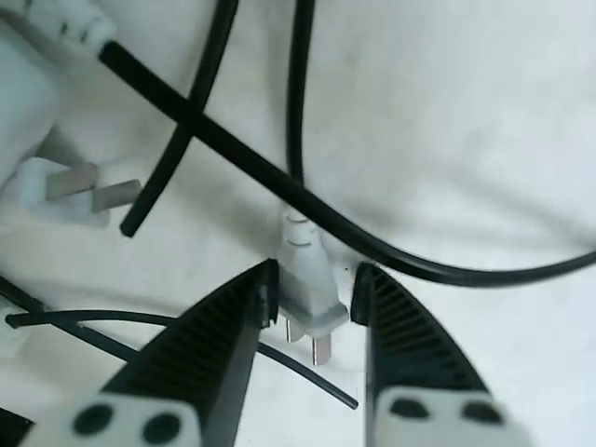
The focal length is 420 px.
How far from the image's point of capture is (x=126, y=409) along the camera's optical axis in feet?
0.238

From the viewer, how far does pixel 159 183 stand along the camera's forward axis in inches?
4.12

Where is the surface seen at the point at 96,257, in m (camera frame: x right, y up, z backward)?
(-0.066, -0.011, -0.133)

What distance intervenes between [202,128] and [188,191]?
0.096 feet

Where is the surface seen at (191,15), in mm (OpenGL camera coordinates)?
(-22, 40, -81)

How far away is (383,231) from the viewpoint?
110mm

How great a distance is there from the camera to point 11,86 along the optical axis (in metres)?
0.081

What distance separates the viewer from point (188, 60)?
0.286ft

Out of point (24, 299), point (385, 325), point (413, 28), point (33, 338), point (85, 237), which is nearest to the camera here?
point (413, 28)

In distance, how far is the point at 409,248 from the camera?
11.3 centimetres

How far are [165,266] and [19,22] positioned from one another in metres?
0.073

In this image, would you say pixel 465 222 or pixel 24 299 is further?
pixel 24 299

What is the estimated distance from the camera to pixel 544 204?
0.098 m

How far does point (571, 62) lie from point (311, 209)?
56 mm

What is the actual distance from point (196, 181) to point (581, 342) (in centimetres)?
12.3

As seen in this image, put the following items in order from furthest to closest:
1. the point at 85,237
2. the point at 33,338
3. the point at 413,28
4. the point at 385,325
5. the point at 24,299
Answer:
the point at 33,338
the point at 24,299
the point at 85,237
the point at 385,325
the point at 413,28

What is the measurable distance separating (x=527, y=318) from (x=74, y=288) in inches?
5.77

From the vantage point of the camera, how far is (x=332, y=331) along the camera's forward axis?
141mm

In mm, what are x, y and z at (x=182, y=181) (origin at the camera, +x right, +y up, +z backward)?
(-32, 11, -108)

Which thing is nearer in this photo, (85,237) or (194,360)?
(194,360)

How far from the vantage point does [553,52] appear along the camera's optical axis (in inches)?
3.05

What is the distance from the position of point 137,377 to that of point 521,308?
103 mm
